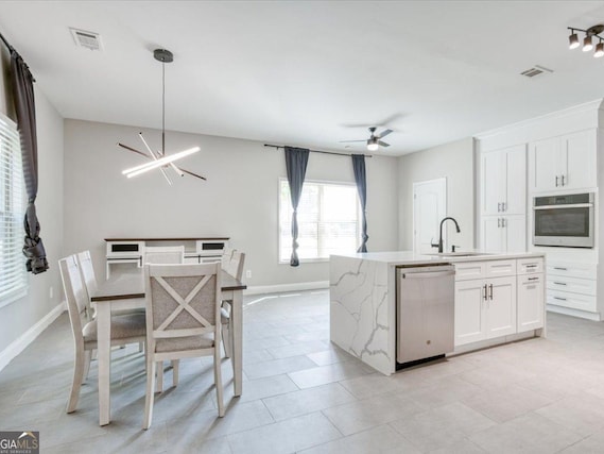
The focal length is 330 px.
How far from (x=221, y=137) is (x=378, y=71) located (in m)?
3.33

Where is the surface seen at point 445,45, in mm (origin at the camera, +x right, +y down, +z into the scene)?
(1275, -1612, 2926)

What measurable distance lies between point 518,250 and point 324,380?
408cm

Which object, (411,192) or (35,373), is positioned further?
(411,192)

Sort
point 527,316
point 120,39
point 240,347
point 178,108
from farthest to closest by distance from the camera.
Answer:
1. point 178,108
2. point 527,316
3. point 120,39
4. point 240,347

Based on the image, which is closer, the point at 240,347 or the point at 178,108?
the point at 240,347

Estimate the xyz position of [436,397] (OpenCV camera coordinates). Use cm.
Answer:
(98, 123, 239)

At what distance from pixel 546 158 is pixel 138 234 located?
6260 millimetres

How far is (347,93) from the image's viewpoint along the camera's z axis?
157 inches

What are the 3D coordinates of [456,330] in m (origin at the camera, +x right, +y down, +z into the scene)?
(1.44, 0.96, 3.06)

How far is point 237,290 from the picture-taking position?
98.8 inches

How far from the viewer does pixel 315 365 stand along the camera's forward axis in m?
2.99

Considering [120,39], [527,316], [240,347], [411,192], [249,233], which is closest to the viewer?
[240,347]

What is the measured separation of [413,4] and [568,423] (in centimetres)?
299

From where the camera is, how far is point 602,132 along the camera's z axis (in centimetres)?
422

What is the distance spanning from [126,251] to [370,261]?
392 cm

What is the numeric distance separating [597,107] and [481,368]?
3731 millimetres

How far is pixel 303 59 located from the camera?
3.19 m

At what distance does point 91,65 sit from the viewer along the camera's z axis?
340cm

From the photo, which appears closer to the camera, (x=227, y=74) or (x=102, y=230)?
(x=227, y=74)

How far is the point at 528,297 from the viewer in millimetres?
3469

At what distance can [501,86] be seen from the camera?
3.77m

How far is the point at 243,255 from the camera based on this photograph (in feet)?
9.73
